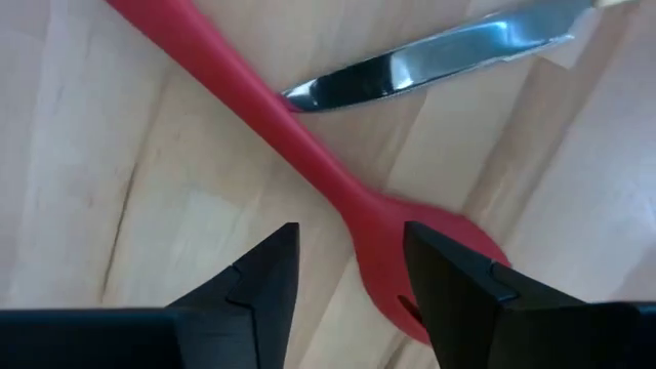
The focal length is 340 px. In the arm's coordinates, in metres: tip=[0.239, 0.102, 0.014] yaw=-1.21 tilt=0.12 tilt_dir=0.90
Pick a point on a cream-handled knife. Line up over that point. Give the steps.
Cream-handled knife: pixel (510, 34)
Going straight down, the gripper lands at: (357, 217)
Error right in the picture ~ 0.051 m
Error up in the picture ~ 0.066 m
Picture right, in the arm's axes = (cos(yaw), sin(yaw)) = (cos(-1.21), sin(-1.21)) = (0.353, -0.936)
Picture up, in the arm's axes = (-sin(yaw), cos(yaw)) = (0.936, 0.353)
Move = error right * picture right + error up * picture up = 0.051 * (0.353, -0.936) + 0.066 * (0.936, 0.353) = (0.080, -0.024) m
Goal = tip + move = (0.239, 0.102) + (0.080, -0.024) = (0.319, 0.078) m
Distance to move = sqrt(0.080**2 + (-0.024)**2) = 0.084 m
Lined up already (within 0.02 m)? 0.084 >= 0.02, so no
